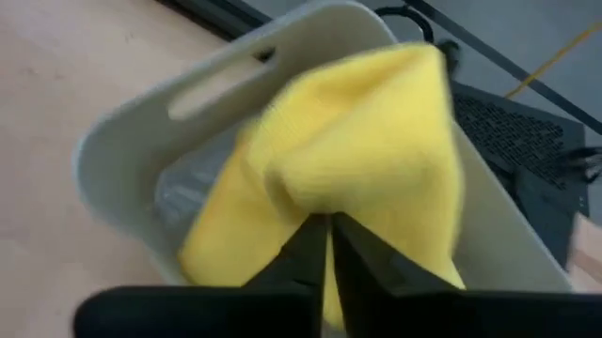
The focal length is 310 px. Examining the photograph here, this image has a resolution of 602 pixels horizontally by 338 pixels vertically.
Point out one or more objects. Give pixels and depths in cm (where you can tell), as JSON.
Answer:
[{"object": "pale grey basket", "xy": [123, 169]}, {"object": "yellow towel", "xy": [367, 132], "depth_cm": 10.5}]

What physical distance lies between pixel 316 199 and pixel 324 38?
8.5cm

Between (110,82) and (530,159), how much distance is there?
767 millimetres

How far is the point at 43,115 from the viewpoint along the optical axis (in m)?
0.17

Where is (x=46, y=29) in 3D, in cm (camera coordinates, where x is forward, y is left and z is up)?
(17.7, 15.0, 8.3)

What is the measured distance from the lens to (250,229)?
0.12m

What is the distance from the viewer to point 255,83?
0.15m

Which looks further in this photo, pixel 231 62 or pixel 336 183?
pixel 231 62

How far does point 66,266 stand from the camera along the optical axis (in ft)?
0.52

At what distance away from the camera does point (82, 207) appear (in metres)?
0.17

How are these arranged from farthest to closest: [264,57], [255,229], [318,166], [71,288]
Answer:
[264,57], [71,288], [255,229], [318,166]

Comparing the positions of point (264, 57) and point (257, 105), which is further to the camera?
point (264, 57)

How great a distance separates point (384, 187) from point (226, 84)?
138mm

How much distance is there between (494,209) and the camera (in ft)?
0.51

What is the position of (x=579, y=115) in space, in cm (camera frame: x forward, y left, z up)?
(159.6, -146.7, 29.0)

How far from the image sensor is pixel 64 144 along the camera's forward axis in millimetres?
168

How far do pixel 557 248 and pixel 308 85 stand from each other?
0.749 ft

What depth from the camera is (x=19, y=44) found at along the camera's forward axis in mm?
172
